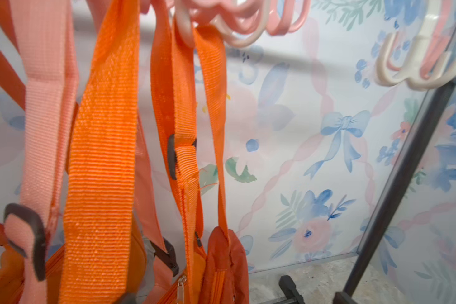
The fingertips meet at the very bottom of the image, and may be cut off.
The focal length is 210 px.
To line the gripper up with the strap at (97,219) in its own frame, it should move 5.6 centimetres to the left and 3.7 centimetres up.
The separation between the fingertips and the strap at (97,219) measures 6.8 centimetres.
